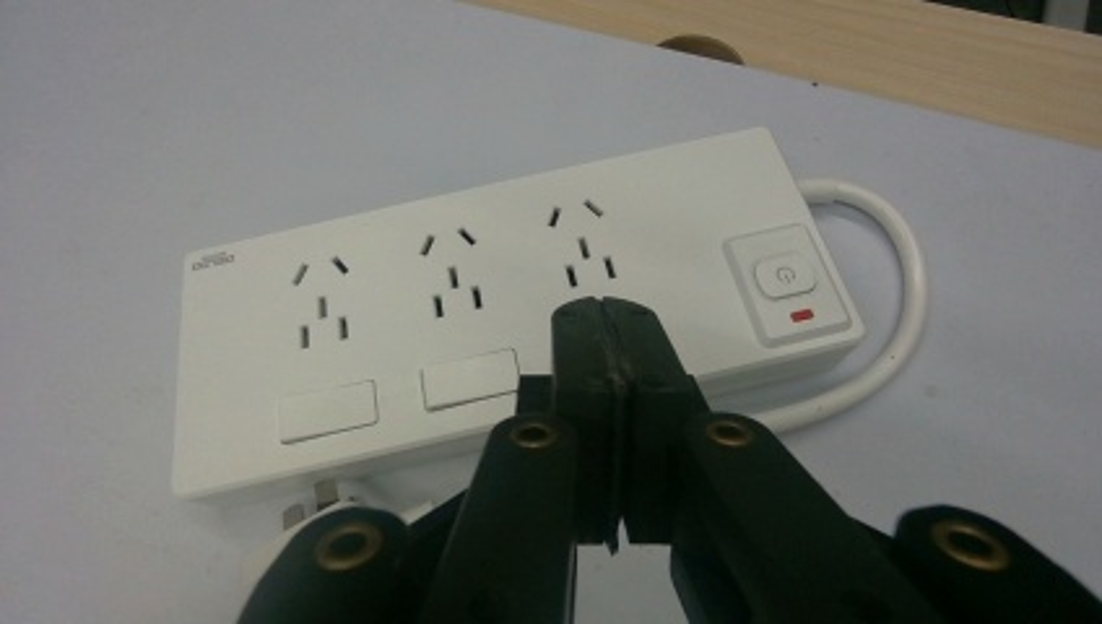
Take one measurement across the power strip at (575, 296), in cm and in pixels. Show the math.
True size ≈ 20.8 cm
Opposite edges: (181, 384), (820, 242)
Apparent size = √((820 - 181)² + (384 - 242)²) = 655 px
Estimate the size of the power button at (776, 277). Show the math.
True size ≈ 1.8 cm
Opposite edges: (756, 283), (812, 269)
Apparent size = √((812 - 756)² + (283 - 269)²) = 58 px
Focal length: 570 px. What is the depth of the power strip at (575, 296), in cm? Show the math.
Depth = focal length × true size / apparent size = 570 × 20.8 / 655 = 18.1 cm
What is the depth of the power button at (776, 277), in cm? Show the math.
Depth = focal length × true size / apparent size = 570 × 1.8 / 58 = 17.7 cm
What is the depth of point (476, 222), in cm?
19.4
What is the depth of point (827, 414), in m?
0.18
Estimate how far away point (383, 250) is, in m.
0.19
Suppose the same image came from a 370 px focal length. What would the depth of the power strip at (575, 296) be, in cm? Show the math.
Depth = focal length × true size / apparent size = 370 × 20.8 / 655 = 11.7 cm
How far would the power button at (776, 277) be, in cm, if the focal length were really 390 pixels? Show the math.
Depth = focal length × true size / apparent size = 390 × 1.8 / 58 = 12.1 cm
